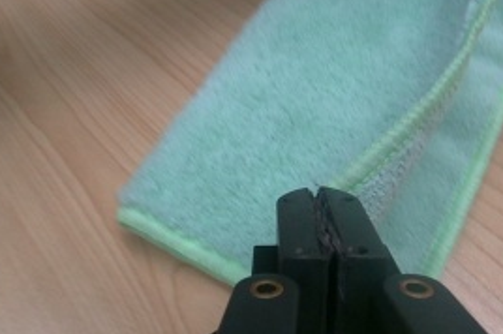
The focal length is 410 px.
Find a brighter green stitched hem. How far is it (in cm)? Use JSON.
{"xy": [228, 271], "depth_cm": 15.2}
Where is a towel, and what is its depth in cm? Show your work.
Pixel: (355, 94)
Opposite edges: (225, 54), (485, 166)
Apparent span = √((485 − 225)² + (166 − 54)²) = 283 px
Actual span ≈ 13.3 cm
Depth = focal length × actual span ÷ apparent span = 410 × 13.3 ÷ 283 = 19.3 cm
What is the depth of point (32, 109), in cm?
20.6
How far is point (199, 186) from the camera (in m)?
0.171
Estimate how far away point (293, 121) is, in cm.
18.4
